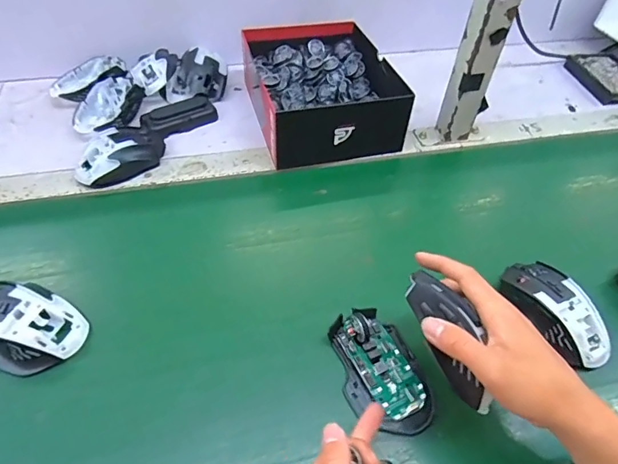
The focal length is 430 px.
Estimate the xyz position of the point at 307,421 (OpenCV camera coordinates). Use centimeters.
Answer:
(-0.2, 16.2, 36.7)

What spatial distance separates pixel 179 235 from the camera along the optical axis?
490 mm

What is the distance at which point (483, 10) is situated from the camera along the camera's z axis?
49.7cm

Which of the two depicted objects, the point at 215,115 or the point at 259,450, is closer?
the point at 259,450

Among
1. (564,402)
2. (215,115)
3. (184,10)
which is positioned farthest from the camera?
(184,10)

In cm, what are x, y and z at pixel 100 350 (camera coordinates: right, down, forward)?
(-19.4, 11.0, 39.9)

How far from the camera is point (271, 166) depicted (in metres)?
0.579

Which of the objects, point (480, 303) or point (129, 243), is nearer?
point (480, 303)

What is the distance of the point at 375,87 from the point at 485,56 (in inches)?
6.12

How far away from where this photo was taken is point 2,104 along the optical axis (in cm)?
65.2

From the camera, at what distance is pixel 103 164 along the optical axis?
532 millimetres

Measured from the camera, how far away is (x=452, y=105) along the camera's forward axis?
595 millimetres

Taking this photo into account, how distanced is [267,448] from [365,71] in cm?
53.5

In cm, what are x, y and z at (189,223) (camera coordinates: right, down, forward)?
(-13.9, -1.0, 50.3)

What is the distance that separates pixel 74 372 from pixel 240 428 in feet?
0.516

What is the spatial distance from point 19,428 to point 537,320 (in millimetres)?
467

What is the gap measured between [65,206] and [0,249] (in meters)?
0.081

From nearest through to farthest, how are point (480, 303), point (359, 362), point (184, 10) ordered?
point (480, 303) → point (359, 362) → point (184, 10)

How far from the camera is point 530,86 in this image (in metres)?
0.757

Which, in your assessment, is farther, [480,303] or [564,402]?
[480,303]

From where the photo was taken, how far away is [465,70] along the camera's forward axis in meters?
0.549

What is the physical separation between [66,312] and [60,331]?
0.018 meters

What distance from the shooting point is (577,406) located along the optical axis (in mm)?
283
